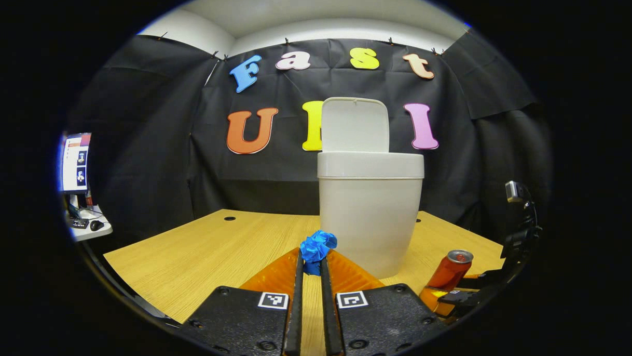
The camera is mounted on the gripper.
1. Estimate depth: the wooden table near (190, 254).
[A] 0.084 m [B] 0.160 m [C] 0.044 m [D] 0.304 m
D
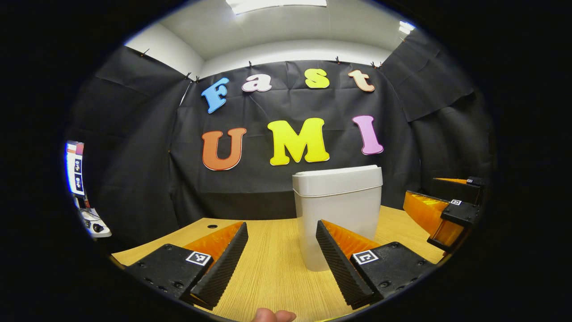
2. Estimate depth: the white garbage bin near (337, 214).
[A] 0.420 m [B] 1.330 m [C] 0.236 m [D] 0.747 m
C
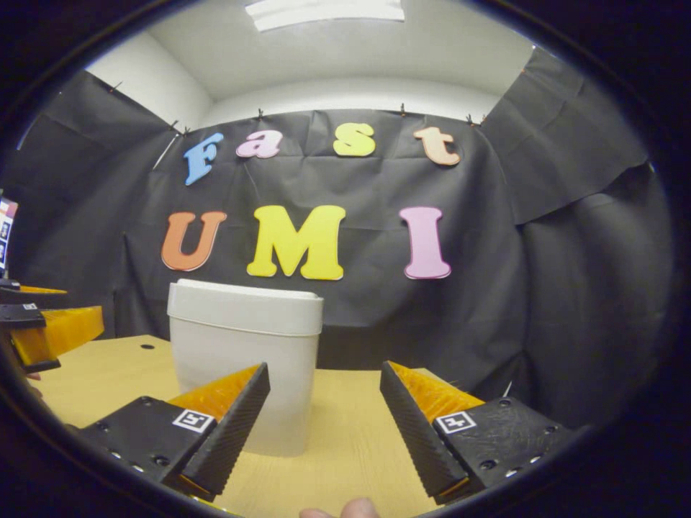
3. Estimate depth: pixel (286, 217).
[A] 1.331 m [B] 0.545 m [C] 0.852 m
C
